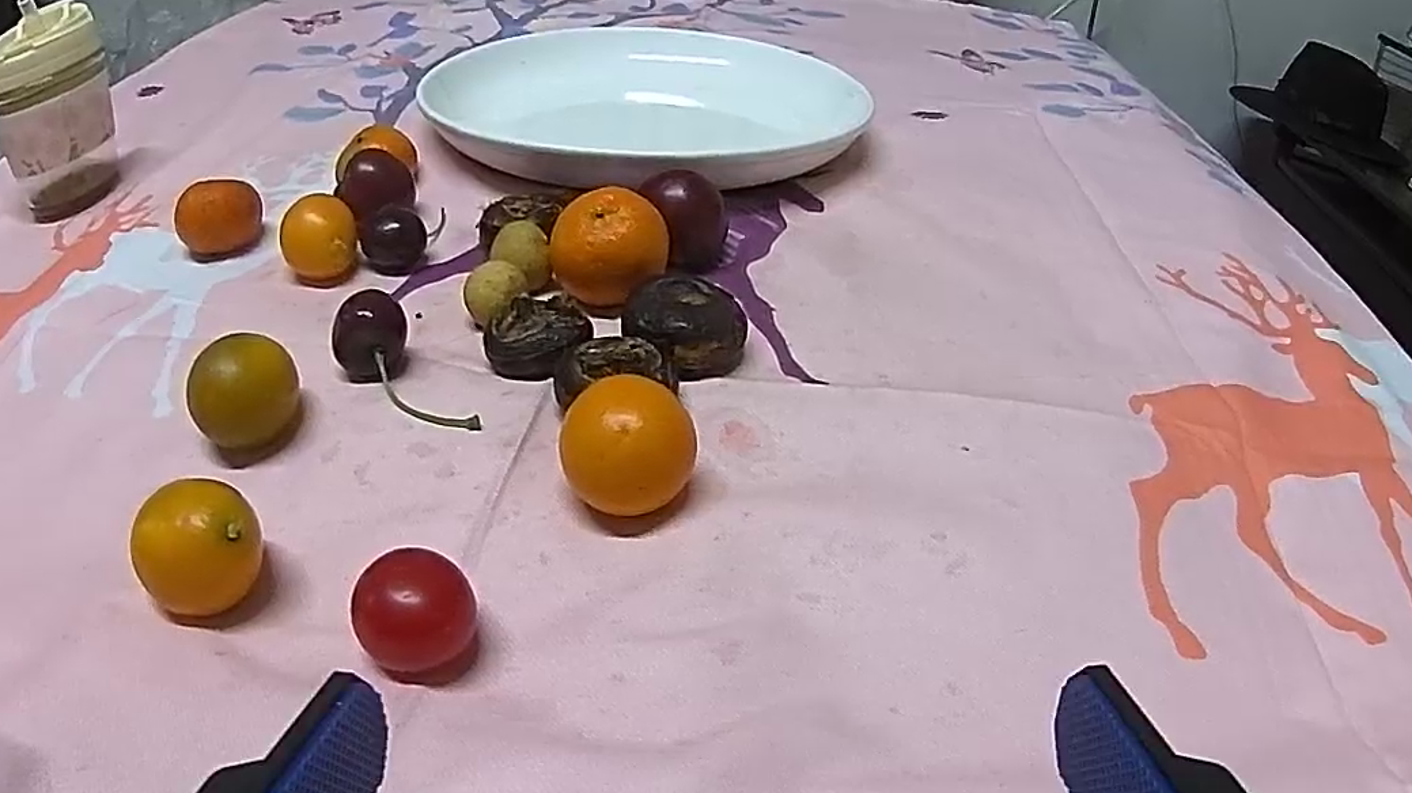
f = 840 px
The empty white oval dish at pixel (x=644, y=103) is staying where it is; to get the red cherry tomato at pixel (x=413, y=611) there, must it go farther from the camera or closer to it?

farther

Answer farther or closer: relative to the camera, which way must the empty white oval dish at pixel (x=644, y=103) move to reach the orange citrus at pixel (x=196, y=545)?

closer

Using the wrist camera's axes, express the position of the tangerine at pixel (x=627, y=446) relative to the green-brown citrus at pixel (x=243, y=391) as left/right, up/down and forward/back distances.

right by 12.0 cm / down by 1.6 cm / back by 1.1 cm

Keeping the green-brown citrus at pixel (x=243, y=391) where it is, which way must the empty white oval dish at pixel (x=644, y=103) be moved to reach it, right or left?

left

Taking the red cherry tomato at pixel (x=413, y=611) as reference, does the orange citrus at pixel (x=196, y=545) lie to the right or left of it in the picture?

left

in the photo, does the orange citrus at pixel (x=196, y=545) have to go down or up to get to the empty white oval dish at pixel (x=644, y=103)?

up

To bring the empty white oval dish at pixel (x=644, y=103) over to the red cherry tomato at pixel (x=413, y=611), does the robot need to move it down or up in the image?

down

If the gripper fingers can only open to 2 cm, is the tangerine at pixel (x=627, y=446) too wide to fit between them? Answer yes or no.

yes

